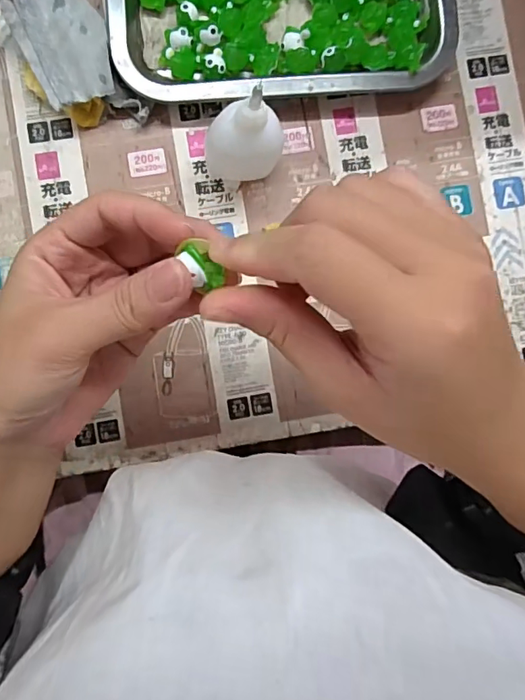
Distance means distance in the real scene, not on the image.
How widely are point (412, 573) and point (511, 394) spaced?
0.07m

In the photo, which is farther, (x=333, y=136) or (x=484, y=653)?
(x=333, y=136)

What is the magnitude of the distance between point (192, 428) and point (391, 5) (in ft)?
0.97

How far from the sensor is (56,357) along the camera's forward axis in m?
0.17

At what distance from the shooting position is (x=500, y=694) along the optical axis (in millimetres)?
151

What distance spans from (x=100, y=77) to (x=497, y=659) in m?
0.30

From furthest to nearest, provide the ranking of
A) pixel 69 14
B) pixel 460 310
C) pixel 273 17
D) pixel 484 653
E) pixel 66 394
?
1. pixel 273 17
2. pixel 69 14
3. pixel 66 394
4. pixel 484 653
5. pixel 460 310

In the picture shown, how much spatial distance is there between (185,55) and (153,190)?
0.09m

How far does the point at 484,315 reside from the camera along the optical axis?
5.53 inches

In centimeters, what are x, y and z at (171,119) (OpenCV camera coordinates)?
(-5.9, -14.8, 28.2)

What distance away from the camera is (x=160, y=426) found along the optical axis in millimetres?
307

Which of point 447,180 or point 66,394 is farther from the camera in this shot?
point 447,180

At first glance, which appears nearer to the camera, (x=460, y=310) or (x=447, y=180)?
(x=460, y=310)

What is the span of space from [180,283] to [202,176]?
15.3cm

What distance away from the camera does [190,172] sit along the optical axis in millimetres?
288

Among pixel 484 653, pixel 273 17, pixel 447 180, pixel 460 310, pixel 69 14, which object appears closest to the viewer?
pixel 460 310

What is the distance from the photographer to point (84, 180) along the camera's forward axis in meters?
0.28

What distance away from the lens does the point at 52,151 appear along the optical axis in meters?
0.27

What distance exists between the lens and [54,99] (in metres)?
0.25

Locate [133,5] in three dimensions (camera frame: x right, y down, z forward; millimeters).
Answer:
(-80, -214, 260)

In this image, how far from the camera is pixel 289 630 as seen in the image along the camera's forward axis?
0.528 ft

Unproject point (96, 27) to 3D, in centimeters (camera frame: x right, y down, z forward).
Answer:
(-9.6, -18.7, 24.3)

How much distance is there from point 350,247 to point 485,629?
0.12 m
